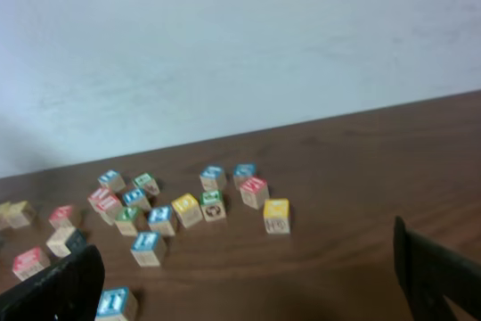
How far laterally do the gripper fingers have to travel to be aligned with the blue-lettered cube at [116, 301] (cm)? Use a full sentence. The lateral move that lines the hand up with the blue-lettered cube at [116, 301] is 13.0 cm to the left.
How far ahead of the fingertips, along the gripper's axis, is the blue-lettered cube at [116, 301] (cm)? Use a full sentence. The axial distance from the jaws to the blue-lettered cube at [116, 301] is 13.6 cm.
To get the blue-lettered cube at [116, 301] straight ahead of the gripper, up or down in its camera view? Use a full sentence. In the wrist camera frame, the gripper points at the blue-lettered cube at [116, 301] by going down.
